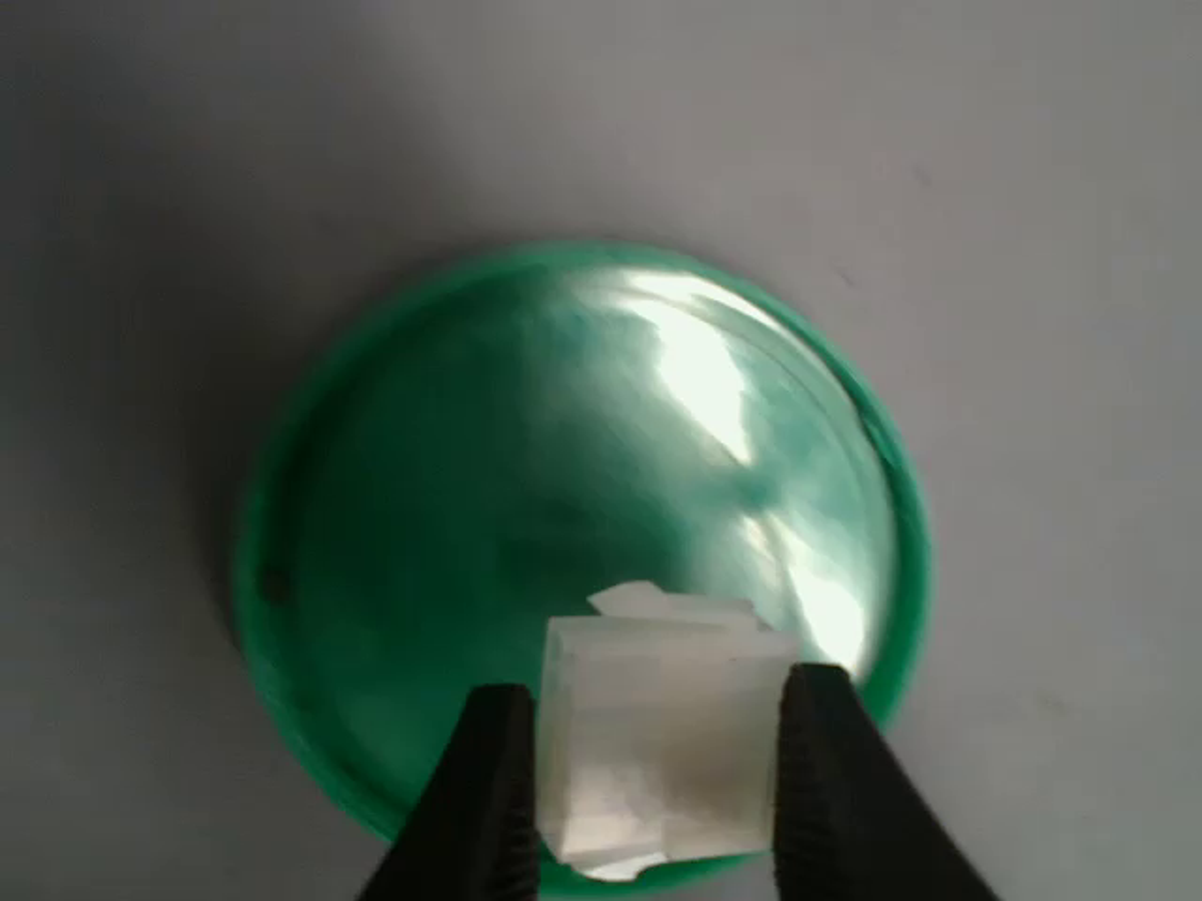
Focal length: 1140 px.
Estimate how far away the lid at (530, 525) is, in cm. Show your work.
Physical span ≈ 8.8 cm
Opposite edges: (234, 594), (898, 440)
Span in pixels = √((898 - 234)² + (594 - 440)²) = 682 px
Distance from the camera = focal length · physical span / span in pixels = 1140 · 8.8 / 682 = 14.7 cm
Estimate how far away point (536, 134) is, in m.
0.137
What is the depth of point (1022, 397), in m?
0.152
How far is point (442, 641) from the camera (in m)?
0.151
